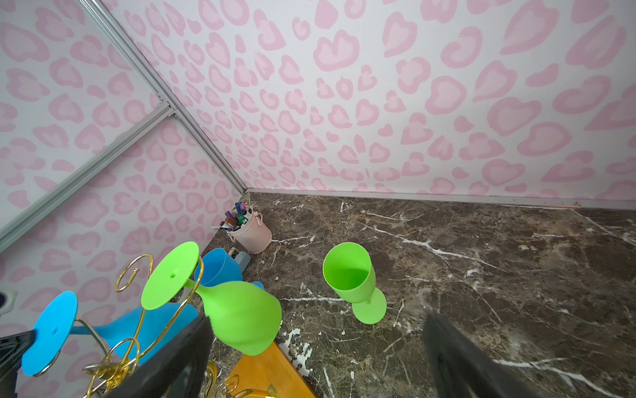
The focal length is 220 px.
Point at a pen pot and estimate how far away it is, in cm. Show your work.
Position in the image: (252, 235)
Opposite edges: (243, 245), (262, 219)
Span in pixels = √((262 − 243)² + (245 − 219)²) = 32 px
True span ≈ 9.3 cm
Depth = focal length × true span / span in pixels = 220 × 9.3 / 32 = 63.9 cm
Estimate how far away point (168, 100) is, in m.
0.73
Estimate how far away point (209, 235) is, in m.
0.90
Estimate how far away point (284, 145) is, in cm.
70.9
